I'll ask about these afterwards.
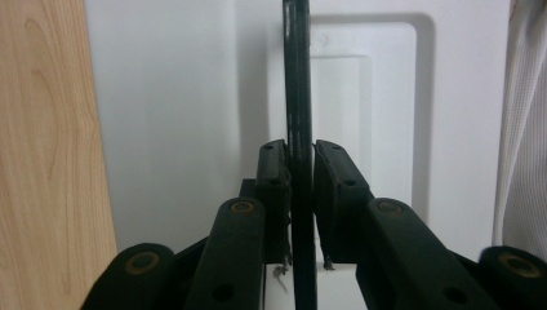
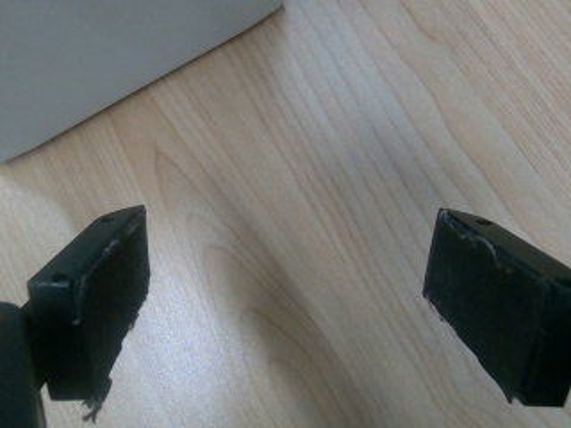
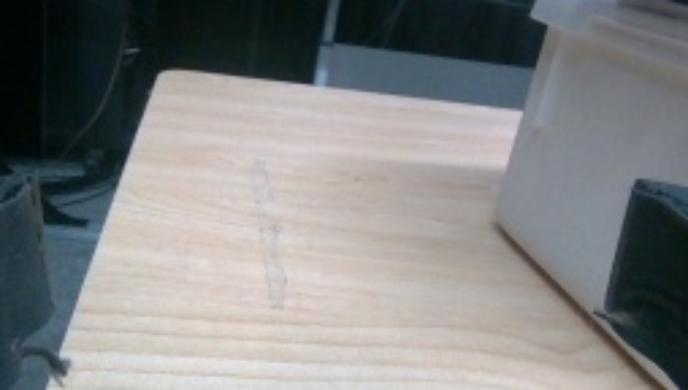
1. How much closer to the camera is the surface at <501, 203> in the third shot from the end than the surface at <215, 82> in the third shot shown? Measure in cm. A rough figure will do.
22 centimeters
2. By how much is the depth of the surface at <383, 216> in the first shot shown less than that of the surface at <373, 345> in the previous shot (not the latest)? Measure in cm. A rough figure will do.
9 centimeters
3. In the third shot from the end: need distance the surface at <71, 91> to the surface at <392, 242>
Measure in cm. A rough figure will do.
approx. 29 centimeters
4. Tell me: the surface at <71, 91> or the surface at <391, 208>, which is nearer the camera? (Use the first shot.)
the surface at <391, 208>
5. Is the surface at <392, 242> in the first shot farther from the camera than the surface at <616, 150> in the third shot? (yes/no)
no
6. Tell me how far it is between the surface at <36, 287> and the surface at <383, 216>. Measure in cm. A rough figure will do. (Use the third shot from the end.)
approx. 35 centimeters
